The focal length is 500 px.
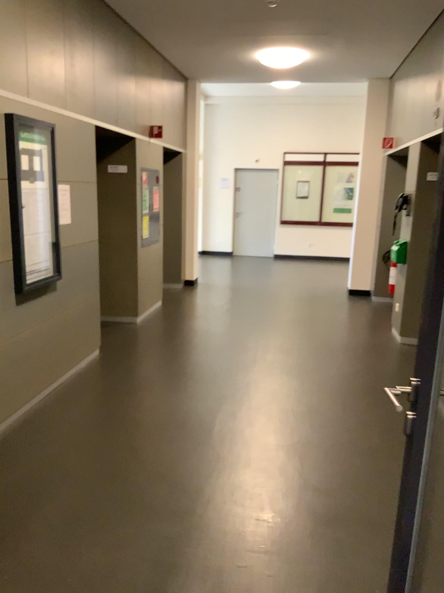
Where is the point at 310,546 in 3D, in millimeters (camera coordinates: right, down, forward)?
(402, 1159, 2250)

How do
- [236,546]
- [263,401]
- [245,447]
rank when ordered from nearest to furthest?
[236,546] < [245,447] < [263,401]

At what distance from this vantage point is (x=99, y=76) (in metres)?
4.31

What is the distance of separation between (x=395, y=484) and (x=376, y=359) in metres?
1.95

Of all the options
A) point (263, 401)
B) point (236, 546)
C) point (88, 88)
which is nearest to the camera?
point (236, 546)

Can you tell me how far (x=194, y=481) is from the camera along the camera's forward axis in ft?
8.87

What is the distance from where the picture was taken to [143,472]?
2779 mm

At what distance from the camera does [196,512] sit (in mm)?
2455

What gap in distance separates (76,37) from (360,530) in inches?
154

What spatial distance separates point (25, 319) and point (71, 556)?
1.71 metres

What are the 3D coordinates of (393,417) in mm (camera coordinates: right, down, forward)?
(1234, 909, 3568)

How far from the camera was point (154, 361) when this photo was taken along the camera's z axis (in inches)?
178

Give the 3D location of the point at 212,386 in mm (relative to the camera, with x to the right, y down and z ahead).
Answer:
(-67, 778, 4004)

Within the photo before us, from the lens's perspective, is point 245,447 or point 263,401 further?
point 263,401

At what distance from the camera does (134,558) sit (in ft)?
7.00

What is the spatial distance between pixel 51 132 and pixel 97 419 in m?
2.03

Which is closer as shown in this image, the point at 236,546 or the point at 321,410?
the point at 236,546

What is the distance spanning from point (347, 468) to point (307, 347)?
205cm

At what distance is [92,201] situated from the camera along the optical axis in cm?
447

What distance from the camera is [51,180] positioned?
352 cm

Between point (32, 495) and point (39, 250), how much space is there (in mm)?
1641

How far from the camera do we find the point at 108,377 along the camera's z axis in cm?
416

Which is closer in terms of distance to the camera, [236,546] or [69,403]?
[236,546]
